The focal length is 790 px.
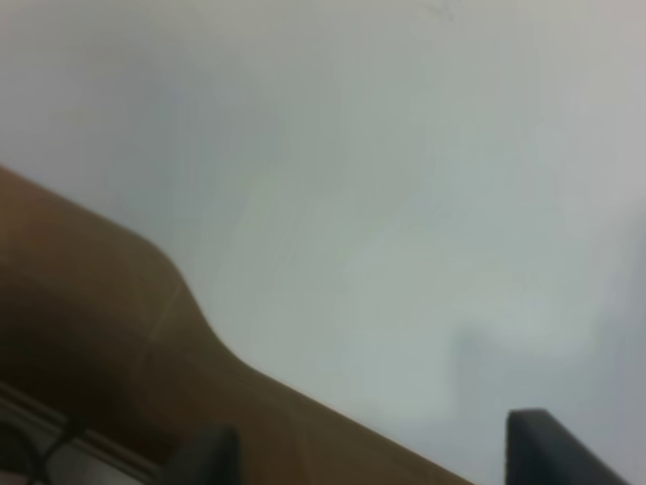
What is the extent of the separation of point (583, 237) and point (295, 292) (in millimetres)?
114

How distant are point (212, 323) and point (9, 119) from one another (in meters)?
0.113

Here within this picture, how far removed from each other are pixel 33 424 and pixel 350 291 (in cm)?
12.5

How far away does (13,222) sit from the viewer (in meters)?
0.307

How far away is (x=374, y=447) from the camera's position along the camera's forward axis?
0.957 feet

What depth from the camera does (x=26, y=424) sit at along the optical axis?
0.288m

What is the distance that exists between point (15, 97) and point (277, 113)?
10.2 cm

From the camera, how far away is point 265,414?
0.294 meters

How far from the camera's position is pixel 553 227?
12.09 inches

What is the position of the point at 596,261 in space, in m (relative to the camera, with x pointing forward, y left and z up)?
(0.305, -0.106, -0.007)

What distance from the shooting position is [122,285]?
303 millimetres

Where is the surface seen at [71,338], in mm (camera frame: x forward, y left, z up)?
(299, 94, -36)

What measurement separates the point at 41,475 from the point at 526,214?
0.204 metres

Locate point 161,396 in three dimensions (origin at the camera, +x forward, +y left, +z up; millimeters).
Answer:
(295, 60, -57)

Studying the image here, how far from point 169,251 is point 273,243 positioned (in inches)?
1.57

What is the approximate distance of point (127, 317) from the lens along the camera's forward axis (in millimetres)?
300

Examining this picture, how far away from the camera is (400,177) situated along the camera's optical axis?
1.015 ft

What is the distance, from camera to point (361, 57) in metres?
0.317
